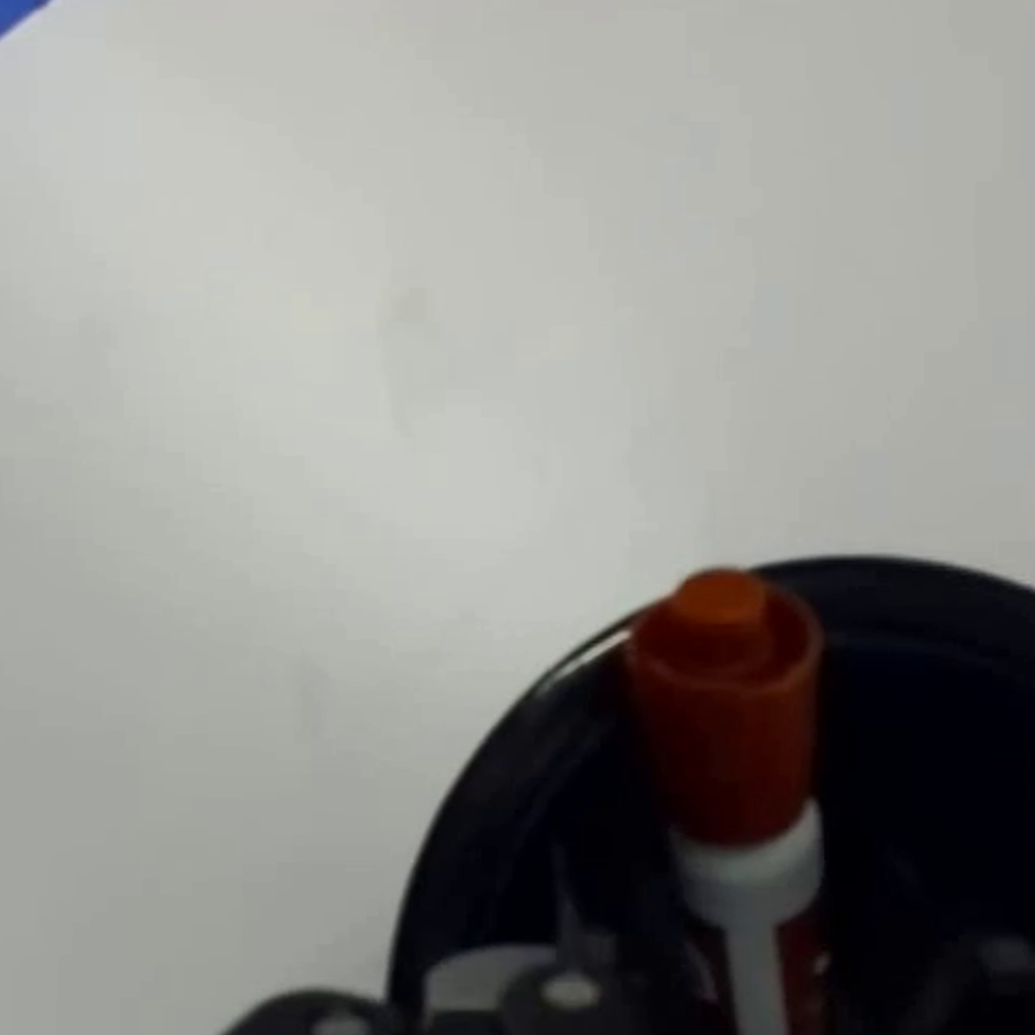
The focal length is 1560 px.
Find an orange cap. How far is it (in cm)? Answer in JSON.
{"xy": [727, 644], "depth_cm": 14.9}
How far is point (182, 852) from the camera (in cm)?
24.7
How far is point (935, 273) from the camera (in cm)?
27.5
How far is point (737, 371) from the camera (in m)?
0.269
